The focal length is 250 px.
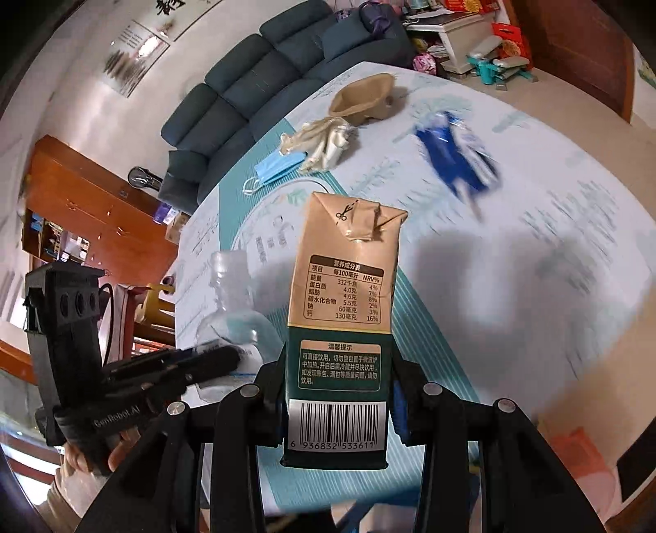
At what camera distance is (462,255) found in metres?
0.213

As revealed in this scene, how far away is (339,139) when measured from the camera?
315 mm

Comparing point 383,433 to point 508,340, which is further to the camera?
point 508,340

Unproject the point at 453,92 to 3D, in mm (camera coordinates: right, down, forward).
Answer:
(185, -299, 289)

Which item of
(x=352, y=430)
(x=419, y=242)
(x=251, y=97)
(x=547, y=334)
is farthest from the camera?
(x=251, y=97)

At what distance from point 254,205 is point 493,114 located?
1.409ft

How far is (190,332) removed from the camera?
428 mm

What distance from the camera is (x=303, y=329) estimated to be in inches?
3.47

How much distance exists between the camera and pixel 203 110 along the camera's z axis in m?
1.678

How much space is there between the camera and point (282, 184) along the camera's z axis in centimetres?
41.4

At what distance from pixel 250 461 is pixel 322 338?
49 mm

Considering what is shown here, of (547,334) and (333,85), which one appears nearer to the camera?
(547,334)

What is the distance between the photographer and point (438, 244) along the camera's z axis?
0.752ft

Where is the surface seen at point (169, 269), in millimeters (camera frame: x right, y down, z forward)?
(-2205, -116, 2754)

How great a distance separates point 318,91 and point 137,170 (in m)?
2.736

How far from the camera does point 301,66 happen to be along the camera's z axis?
159.0 cm

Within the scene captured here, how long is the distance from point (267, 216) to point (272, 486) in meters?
0.405

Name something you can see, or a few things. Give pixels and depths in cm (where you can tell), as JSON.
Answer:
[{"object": "bottle", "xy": [230, 311]}, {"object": "dark sofa", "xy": [267, 85], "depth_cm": 165.5}]
